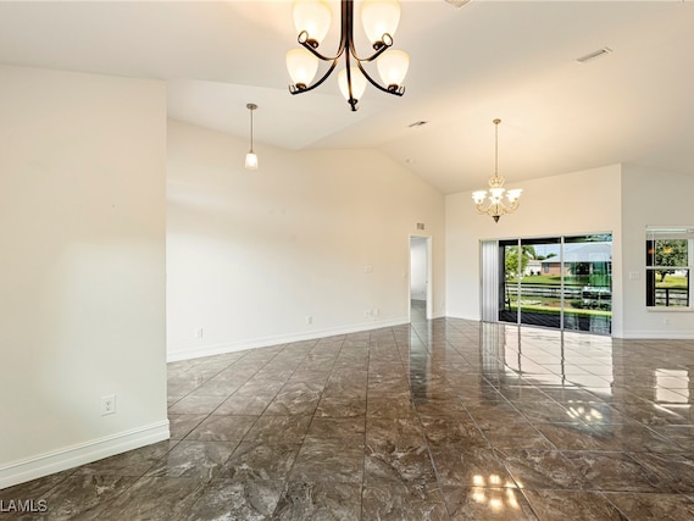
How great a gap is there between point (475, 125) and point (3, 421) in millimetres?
6401

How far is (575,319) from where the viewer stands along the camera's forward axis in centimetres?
659

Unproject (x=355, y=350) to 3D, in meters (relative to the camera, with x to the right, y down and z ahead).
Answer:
(0.15, 1.46, 5.23)

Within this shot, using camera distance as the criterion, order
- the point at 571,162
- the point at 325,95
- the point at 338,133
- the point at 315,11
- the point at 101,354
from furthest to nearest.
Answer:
the point at 571,162, the point at 338,133, the point at 325,95, the point at 101,354, the point at 315,11

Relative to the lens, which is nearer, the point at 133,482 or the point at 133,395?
the point at 133,482

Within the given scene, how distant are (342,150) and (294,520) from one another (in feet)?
19.6

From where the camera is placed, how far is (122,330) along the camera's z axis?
251 cm

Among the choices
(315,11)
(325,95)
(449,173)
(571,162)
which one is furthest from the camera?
(449,173)

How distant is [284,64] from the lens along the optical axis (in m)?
2.51

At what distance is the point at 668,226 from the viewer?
234 inches

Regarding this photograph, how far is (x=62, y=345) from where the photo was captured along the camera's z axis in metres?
2.31

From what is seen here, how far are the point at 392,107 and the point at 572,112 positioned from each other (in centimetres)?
287

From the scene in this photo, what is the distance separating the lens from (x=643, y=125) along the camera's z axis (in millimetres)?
4760

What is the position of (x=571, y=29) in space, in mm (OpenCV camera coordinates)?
(1719, -1762, 2432)

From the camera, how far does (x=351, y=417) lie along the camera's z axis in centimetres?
297

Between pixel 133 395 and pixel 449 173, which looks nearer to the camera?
pixel 133 395

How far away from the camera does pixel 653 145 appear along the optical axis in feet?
17.2

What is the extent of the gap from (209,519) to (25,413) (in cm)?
146

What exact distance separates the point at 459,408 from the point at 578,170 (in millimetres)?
5808

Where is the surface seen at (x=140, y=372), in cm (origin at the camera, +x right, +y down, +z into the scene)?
(-161, 88, 257)

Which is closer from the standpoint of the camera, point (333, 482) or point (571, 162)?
point (333, 482)

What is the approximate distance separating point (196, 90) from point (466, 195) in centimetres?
651

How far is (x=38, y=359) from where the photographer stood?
2.23 m
